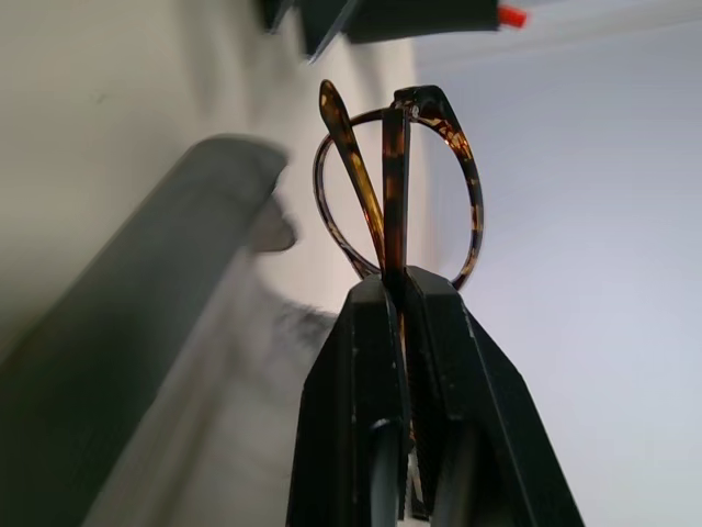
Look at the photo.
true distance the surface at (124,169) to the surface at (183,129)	34mm
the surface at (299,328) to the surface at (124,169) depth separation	75mm
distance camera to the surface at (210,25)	169mm
